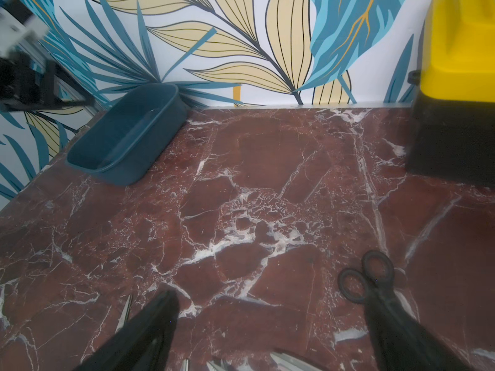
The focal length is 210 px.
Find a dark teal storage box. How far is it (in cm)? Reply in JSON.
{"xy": [123, 158], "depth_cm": 38.8}
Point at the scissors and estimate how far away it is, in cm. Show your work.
Location: (378, 283)
Edge pixels: (338, 282), (394, 272)
Apparent size = sqrt((394 - 338)^2 + (282 - 272)^2) = 57 px
Actual size: about 6.2 cm
Distance = focal length * actual size / apparent size = 210 * 6.2 / 57 = 22.8 cm
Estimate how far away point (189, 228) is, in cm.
33.8
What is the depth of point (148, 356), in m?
0.079
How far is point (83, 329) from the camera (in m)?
0.285
